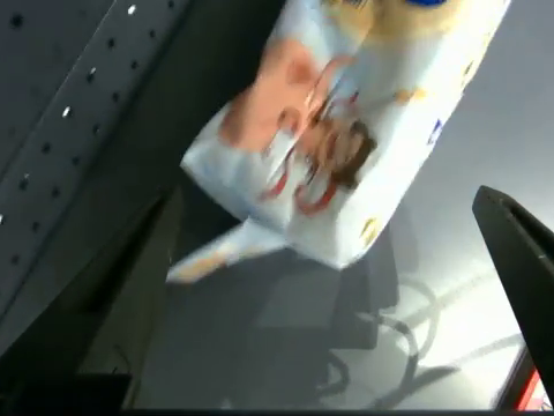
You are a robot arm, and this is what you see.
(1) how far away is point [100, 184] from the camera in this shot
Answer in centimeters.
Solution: About 28.4 cm from the camera.
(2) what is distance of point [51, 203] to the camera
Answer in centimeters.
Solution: About 27.6 cm from the camera.
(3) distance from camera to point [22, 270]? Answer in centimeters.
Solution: 27.5 cm or so.
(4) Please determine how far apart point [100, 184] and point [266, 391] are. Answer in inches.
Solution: Best guess: 7.1 in.
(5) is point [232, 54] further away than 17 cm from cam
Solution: yes
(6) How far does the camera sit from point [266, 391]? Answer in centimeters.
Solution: 22.6 cm, roughly.
